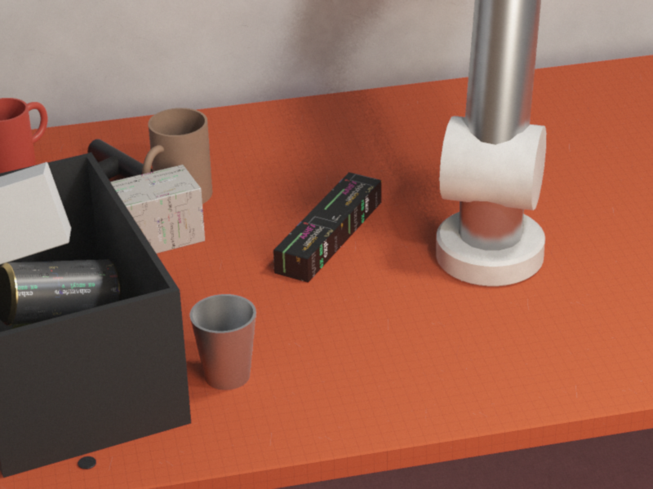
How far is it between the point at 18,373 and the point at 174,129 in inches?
22.52

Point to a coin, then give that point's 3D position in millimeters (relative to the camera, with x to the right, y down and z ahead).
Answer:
(86, 462), at (-242, 221, 1633)

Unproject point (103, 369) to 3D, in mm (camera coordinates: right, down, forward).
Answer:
(-221, 124, 1601)

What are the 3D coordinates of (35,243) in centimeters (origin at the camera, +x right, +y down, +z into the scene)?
(-30.5, -0.1, 169.4)

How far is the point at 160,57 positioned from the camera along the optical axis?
91.81 inches

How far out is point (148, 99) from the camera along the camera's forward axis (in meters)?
2.365

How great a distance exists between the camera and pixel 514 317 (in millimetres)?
1829

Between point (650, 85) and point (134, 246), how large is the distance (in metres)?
0.913

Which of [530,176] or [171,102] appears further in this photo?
[171,102]

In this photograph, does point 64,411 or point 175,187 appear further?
point 175,187

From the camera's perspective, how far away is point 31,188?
1678mm

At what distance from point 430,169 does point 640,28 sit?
1.827ft

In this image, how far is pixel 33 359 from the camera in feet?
5.120

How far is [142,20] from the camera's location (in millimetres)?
2295

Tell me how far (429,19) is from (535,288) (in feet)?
2.129

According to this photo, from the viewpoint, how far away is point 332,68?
2402 mm

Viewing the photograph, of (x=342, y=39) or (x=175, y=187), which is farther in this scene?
(x=342, y=39)

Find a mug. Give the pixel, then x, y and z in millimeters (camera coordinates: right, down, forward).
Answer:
(180,145), at (-179, -122, 1988)

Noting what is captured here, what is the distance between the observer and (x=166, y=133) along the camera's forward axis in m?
2.052
